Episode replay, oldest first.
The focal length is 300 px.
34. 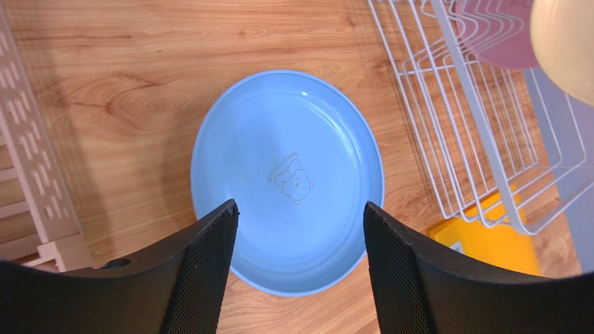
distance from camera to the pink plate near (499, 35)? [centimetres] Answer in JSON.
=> {"value_cm": 45.4}
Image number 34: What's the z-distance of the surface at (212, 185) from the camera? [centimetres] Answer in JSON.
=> {"value_cm": 25.1}
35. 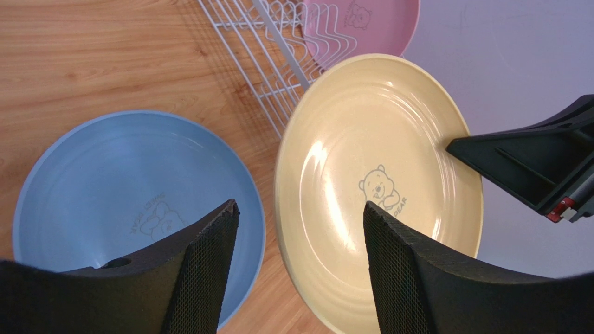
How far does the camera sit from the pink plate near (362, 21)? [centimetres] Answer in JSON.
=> {"value_cm": 49.5}
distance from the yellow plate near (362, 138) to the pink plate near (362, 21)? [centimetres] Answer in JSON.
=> {"value_cm": 35.3}
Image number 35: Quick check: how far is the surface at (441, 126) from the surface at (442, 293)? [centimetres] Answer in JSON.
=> {"value_cm": 22.1}
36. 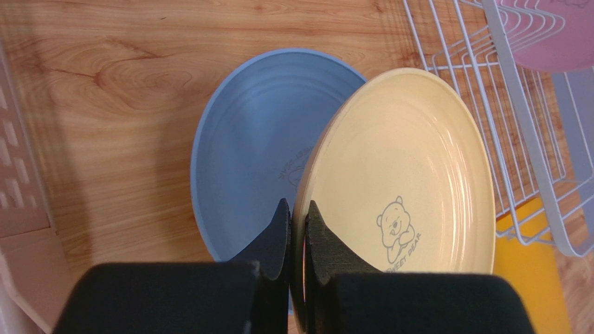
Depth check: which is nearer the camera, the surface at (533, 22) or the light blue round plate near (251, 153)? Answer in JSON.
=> {"value": "light blue round plate near (251, 153)"}
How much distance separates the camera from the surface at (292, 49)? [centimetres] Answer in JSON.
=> {"value_cm": 22.7}
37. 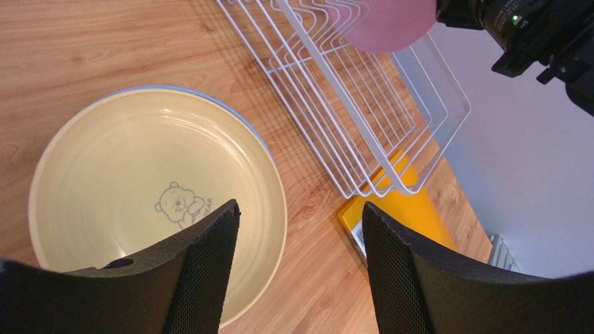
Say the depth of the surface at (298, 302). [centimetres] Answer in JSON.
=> {"value_cm": 33.5}
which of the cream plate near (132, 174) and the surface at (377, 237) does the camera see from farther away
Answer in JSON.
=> {"value": "cream plate near (132, 174)"}
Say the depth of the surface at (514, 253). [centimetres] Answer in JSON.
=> {"value_cm": 72.3}
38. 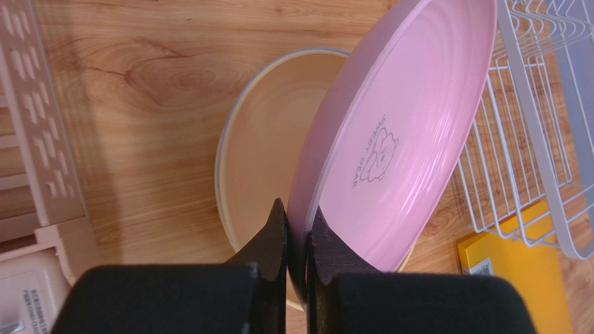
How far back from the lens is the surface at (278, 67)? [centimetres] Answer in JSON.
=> {"value_cm": 21.8}
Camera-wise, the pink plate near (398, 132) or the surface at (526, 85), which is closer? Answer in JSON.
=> {"value": "pink plate near (398, 132)"}
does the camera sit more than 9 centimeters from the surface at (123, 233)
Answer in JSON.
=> {"value": true}
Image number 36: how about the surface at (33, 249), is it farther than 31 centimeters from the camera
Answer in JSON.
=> {"value": false}
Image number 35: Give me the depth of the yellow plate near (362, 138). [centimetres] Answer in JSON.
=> {"value_cm": 22.6}
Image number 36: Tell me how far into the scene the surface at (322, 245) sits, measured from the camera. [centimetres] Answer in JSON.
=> {"value_cm": 9.0}
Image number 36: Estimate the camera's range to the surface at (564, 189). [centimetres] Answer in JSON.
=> {"value_cm": 50.6}
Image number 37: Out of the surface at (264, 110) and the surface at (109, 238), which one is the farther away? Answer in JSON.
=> {"value": "surface at (264, 110)"}
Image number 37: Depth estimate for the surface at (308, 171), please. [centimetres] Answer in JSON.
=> {"value_cm": 40.1}
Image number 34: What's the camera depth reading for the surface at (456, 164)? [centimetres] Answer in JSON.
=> {"value_cm": 44.1}
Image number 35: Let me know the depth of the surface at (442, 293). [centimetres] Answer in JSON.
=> {"value_cm": 6.5}
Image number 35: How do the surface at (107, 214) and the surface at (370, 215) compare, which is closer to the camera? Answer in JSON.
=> {"value": "surface at (370, 215)"}
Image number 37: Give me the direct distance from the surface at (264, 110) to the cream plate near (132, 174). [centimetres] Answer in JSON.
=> {"value_cm": 17.6}
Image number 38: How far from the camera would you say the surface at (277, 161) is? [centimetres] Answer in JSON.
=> {"value_cm": 26.1}
